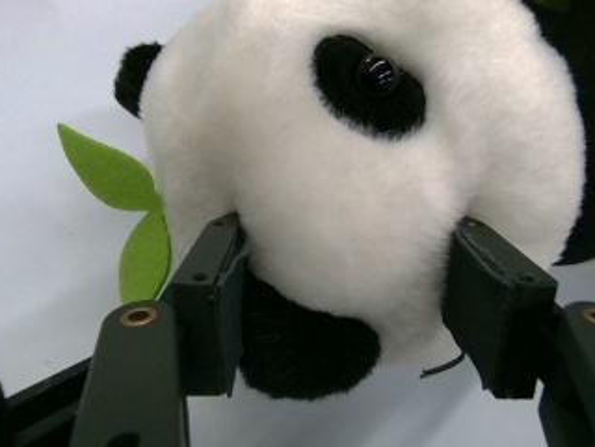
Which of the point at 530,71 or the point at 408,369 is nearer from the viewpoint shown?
the point at 530,71

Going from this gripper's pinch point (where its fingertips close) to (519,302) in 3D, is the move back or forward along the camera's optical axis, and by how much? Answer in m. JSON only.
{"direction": "back", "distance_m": 0.045}

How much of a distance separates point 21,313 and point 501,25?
0.173 meters

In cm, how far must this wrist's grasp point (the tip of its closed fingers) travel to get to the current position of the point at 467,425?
9.0

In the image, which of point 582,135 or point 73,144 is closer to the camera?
point 582,135

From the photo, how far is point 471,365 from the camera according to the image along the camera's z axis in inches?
6.26

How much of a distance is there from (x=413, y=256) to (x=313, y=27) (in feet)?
0.216

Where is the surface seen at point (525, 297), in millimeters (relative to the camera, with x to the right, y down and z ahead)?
(39, 13, 68)

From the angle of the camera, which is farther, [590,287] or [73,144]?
[590,287]

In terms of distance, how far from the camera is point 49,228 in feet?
0.520

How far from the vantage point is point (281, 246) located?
97 millimetres

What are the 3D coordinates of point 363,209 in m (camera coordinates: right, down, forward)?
(0.018, -0.004, 0.108)

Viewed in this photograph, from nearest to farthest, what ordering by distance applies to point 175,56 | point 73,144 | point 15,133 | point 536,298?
1. point 536,298
2. point 175,56
3. point 73,144
4. point 15,133

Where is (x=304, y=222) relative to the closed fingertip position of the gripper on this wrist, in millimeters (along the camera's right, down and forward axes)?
(-11, -8, -3)

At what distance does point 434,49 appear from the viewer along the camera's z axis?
0.344 ft

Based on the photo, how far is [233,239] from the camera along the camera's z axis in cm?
9.1

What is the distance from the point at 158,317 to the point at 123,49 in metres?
0.204

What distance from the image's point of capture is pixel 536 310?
6.9 centimetres

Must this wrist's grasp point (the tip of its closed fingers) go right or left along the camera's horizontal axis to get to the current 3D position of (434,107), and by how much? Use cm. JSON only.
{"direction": "right", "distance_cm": 2.4}

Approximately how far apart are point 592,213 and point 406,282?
0.215 ft

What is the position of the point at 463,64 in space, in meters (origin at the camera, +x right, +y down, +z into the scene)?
(0.043, -0.041, 0.103)

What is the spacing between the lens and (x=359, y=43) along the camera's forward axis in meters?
0.108

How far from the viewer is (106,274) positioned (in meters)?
0.152

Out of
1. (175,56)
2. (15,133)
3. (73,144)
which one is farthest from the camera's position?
(15,133)

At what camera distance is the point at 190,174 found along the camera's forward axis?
4.14 inches

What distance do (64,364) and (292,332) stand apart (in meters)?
0.081

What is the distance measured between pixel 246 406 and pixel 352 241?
0.233 feet
